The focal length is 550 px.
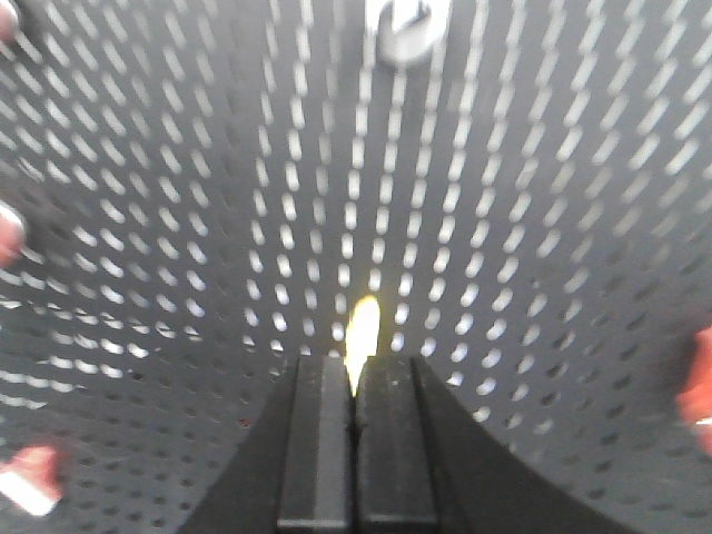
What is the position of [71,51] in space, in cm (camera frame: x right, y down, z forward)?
(-14.5, -10.1, 28.4)

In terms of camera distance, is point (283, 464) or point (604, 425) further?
point (604, 425)

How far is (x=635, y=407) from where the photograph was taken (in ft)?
0.91

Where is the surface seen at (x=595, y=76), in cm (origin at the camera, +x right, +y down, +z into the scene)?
(10.7, -7.7, 24.6)

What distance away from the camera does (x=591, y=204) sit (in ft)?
0.85

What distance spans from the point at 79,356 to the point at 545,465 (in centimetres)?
26.9

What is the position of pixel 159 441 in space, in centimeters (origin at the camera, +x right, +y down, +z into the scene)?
(-11.6, 11.5, 33.0)

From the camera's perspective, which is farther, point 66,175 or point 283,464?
point 66,175

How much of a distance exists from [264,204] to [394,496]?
0.23 meters

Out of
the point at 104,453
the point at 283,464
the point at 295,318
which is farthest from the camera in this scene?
the point at 104,453

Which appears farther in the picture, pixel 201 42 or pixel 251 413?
pixel 251 413

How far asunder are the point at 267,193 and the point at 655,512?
0.865 feet

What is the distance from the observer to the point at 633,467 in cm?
28.7

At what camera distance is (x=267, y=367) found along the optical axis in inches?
12.04

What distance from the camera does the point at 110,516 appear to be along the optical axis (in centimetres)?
35.0

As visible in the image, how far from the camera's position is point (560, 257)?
0.874 ft

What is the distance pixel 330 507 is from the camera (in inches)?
2.71

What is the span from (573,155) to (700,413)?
0.472 ft

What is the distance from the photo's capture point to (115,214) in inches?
11.79

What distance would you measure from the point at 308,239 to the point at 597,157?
0.14 metres

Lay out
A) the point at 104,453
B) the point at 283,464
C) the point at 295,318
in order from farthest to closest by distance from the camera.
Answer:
the point at 104,453, the point at 295,318, the point at 283,464

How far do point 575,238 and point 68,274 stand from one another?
0.892ft

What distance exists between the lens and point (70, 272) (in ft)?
1.02
